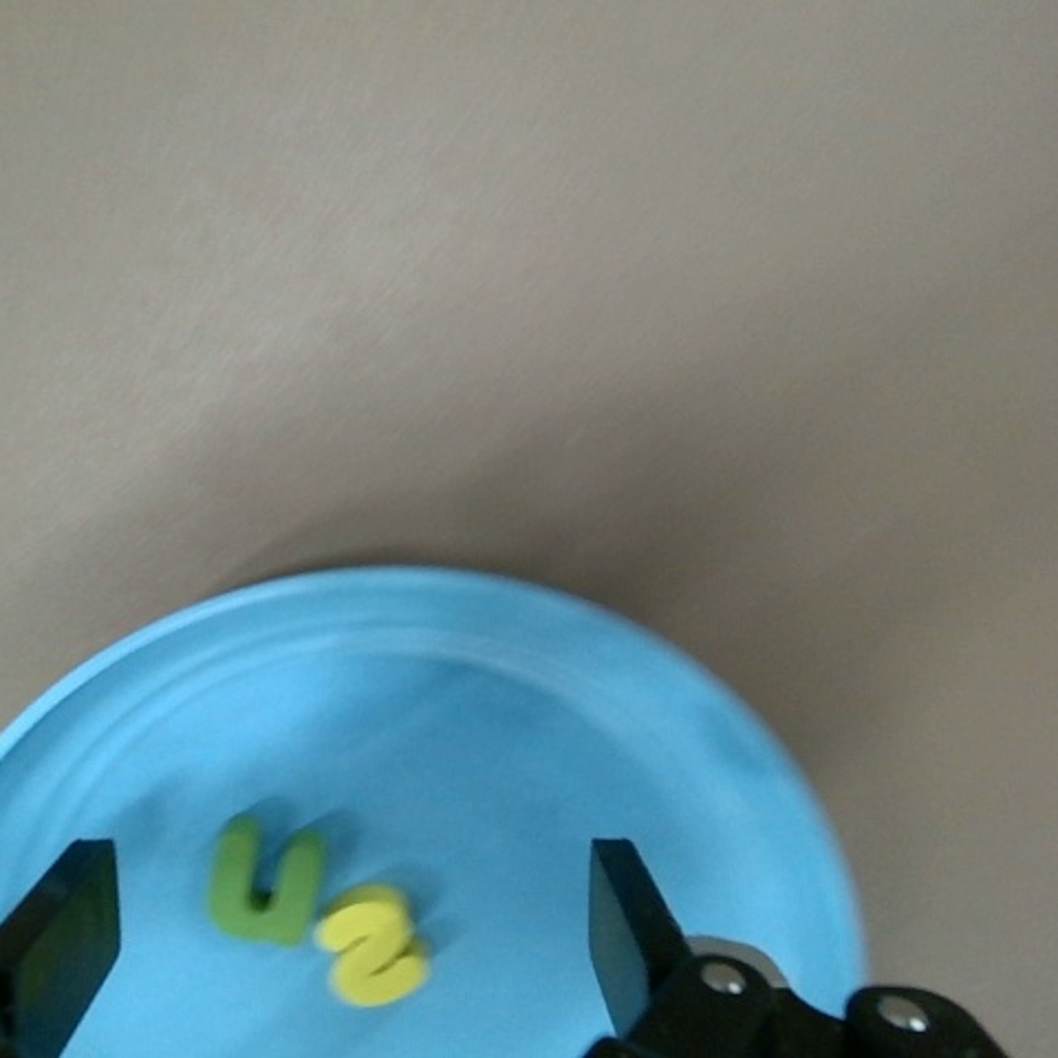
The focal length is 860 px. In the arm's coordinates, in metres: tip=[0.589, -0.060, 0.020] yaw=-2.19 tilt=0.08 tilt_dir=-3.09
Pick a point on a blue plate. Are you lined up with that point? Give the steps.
Blue plate: at (463, 726)
Going straight down, the gripper lands at: (357, 806)
Gap right in the picture ~ 0.023 m
Gap up in the picture ~ 0.018 m
Picture right, in the arm's axes = (cos(yaw), sin(yaw)) = (cos(-2.19), sin(-2.19)) = (-0.580, -0.814)
Picture up, in the arm's axes = (-sin(yaw), cos(yaw)) = (0.814, -0.580)
Move = gap right * picture right + gap up * picture up = 0.023 * (-0.580, -0.814) + 0.018 * (0.814, -0.580) = (0.001, -0.029) m
New position = tip + move = (0.589, -0.060) + (0.001, -0.029) = (0.590, -0.089) m
Length of the move = sqrt(0.001**2 + (-0.029)**2) = 0.029 m
Lined up (within 0.02 m)? 0.029 >= 0.02, so no
